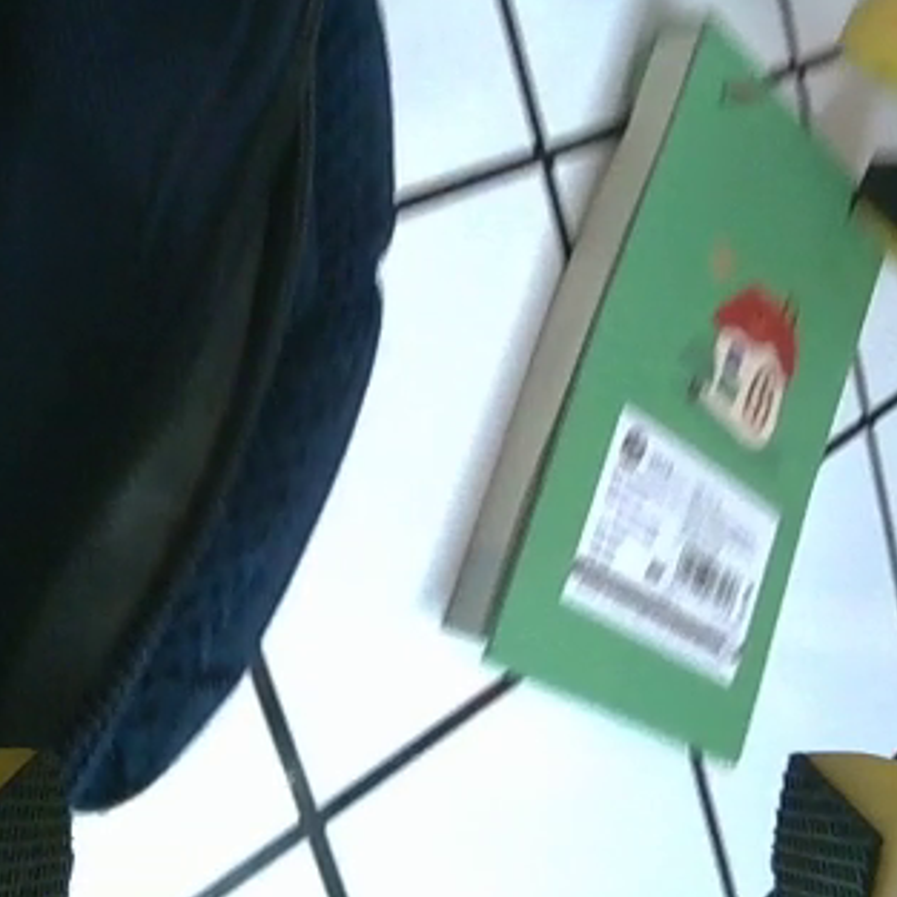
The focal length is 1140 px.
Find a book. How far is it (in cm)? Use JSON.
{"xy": [669, 431], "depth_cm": 24.3}
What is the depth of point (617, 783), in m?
0.256
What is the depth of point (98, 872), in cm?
18.1
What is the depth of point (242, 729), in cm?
19.8
